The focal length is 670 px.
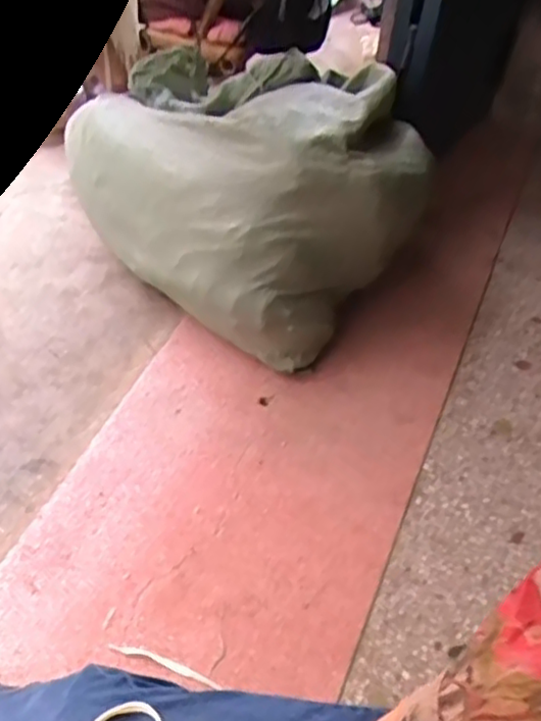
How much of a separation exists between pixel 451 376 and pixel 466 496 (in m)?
0.259

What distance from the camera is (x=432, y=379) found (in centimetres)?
125.2

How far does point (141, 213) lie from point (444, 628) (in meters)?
0.829

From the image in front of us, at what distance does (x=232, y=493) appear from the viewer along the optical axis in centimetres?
103.5

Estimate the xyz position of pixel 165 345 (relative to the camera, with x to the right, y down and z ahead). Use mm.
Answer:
(-194, -28, 1246)

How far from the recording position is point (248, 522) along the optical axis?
100.8 centimetres

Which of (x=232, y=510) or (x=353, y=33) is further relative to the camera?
(x=353, y=33)

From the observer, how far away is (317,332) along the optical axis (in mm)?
1205

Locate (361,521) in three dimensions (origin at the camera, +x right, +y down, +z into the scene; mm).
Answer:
(143, 252, 1042)

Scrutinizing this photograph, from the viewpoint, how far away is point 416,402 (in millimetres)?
1181

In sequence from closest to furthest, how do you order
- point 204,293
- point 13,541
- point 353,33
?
point 13,541, point 204,293, point 353,33

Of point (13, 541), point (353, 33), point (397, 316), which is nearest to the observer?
point (13, 541)

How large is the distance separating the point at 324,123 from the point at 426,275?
1.595 feet

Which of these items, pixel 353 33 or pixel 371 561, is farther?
pixel 353 33

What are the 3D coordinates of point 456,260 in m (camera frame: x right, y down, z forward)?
(0.398, -0.213, 1.466)

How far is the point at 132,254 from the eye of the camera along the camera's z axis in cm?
125.0

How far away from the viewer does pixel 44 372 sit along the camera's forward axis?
123.2 centimetres

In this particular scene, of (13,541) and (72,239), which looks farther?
(72,239)

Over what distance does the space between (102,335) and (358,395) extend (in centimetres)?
50.5

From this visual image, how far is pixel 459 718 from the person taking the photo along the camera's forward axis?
294 millimetres

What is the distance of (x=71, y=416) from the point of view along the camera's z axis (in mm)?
1149

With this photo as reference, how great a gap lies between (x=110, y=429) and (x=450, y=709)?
0.895 meters

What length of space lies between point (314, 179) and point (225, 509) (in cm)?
52.0
